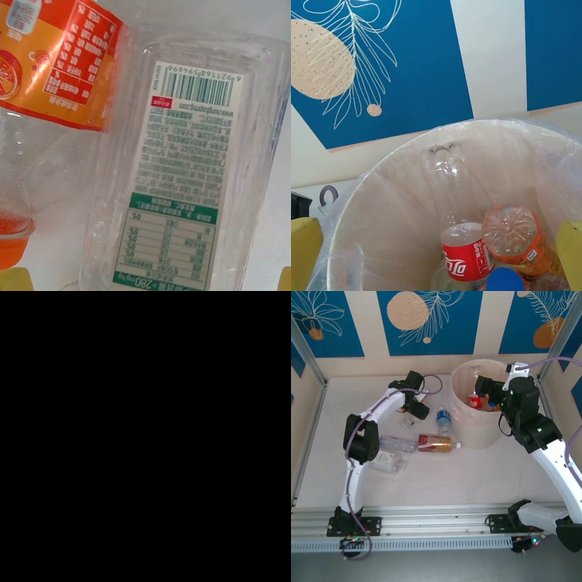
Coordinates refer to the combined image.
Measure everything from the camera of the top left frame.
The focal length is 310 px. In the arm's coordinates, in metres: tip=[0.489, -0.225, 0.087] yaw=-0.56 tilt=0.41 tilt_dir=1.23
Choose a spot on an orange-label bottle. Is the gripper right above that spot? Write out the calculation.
Orange-label bottle: at (27, 82)
Going straight down, the gripper lands at: (156, 276)
Gap right in the image ≈ -0.038 m
Gap up in the image ≈ 0.061 m
Image right, in the arm's axes = (cos(yaw), sin(yaw)) = (cos(-0.56), sin(-0.56)) = (0.847, -0.531)
Image up, in the arm's axes = (-sin(yaw), cos(yaw)) = (0.531, 0.847)
Move = gap right · image right + gap up · image up = -0.038 · (0.847, -0.531) + 0.061 · (0.531, 0.847) = (0.000, 0.072) m
Target = tip + move = (0.489, -0.225) + (0.000, 0.072) = (0.489, -0.153) m
Length of the move = √(0.000² + 0.072²) = 0.072 m
Lined up (within 0.02 m)? 0.072 ≥ 0.02, so no
